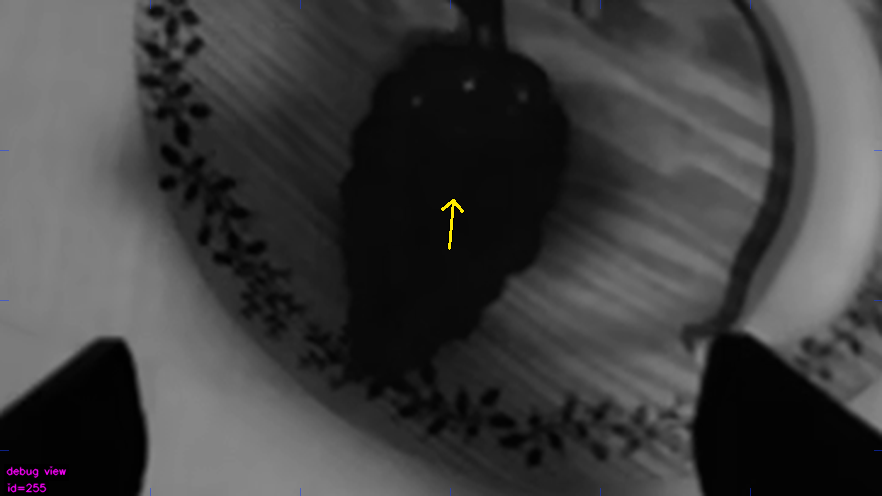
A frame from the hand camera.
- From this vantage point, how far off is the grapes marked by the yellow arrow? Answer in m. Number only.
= 0.270
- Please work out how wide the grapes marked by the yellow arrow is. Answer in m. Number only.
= 0.062
